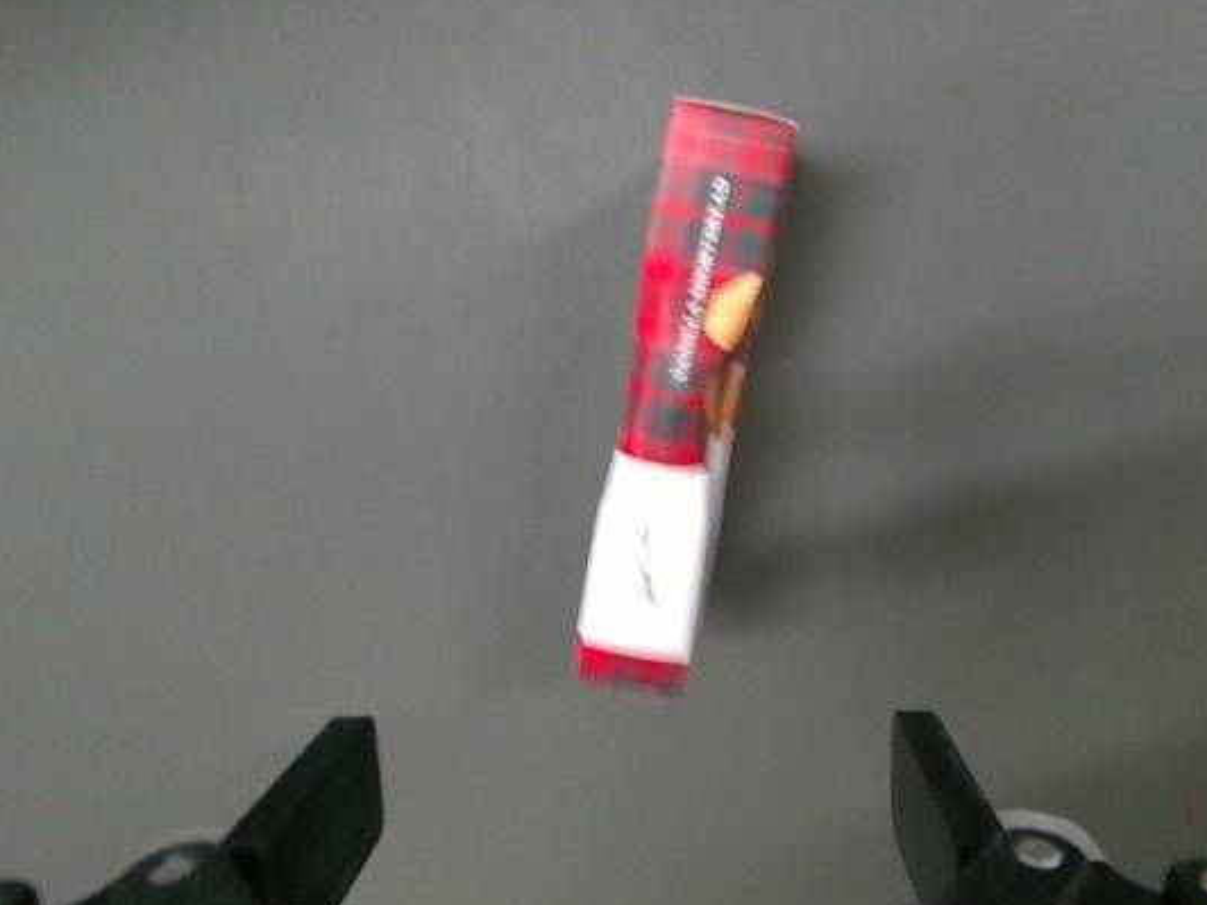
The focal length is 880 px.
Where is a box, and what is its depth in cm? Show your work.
Position in the image: (688, 393)
Opposite edges: (631, 683), (736, 107)
Span in the image = sqrt((736 - 631)^2 + (683 - 107)^2) = 585 px
Actual span ≈ 20.4 cm
Distance from the camera = focal length * actual span / span in the image = 880 * 20.4 / 585 = 30.7 cm
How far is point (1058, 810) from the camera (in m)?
0.434
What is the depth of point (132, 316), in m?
0.411
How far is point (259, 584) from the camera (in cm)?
43.6
